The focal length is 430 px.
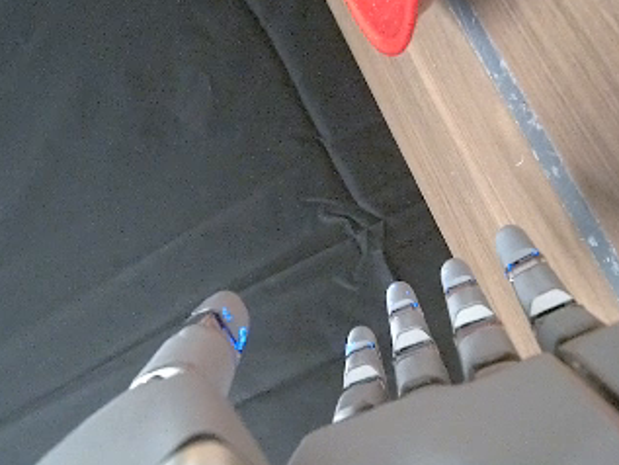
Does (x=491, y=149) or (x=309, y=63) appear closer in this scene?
(x=491, y=149)

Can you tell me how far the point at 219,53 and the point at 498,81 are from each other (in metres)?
0.453

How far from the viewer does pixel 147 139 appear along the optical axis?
58.7 cm

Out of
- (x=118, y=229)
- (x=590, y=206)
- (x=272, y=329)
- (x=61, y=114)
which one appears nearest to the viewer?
(x=590, y=206)

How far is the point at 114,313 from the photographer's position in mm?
512

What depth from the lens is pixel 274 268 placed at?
49.2 cm

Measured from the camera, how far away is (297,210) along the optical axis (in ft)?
1.676

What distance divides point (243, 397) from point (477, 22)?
37.5cm

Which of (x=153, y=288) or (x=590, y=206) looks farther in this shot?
(x=153, y=288)

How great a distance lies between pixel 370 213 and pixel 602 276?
0.302 meters

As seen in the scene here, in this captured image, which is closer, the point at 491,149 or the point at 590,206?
the point at 590,206

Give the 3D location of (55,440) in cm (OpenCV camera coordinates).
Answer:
(-26.9, 20.7, 47.6)

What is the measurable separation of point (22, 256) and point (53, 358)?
13.1 cm

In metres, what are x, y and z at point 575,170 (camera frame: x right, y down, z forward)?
(0.127, -0.027, 0.199)

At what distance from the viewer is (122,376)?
485 millimetres

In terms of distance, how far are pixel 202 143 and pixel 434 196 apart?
0.966 feet

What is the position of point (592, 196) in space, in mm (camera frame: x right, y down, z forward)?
(131, -15, 191)

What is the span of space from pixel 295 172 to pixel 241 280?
133mm

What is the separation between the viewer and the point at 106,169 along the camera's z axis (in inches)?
23.01

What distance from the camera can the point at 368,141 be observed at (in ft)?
1.720

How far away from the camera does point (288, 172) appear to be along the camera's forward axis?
0.529 metres

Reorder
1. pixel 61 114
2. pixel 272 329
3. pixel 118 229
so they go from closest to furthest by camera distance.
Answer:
pixel 272 329 < pixel 118 229 < pixel 61 114

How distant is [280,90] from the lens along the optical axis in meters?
0.571
